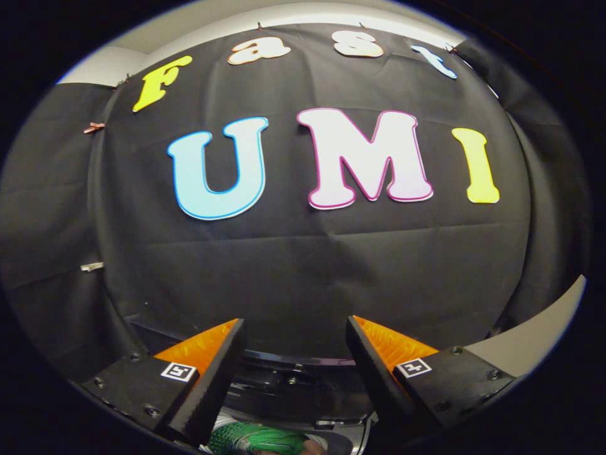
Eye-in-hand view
What's the camera depth reading for pixel (309,349) (cm)?
56.2cm.
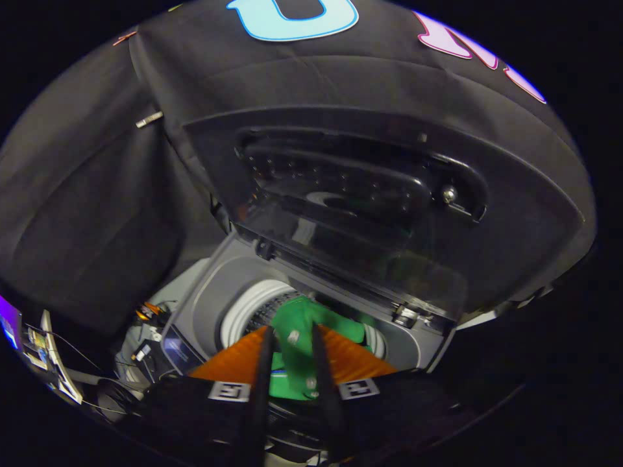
What's the camera depth reading for the washing machine at pixel (209,305) (cm)?
29.8cm.
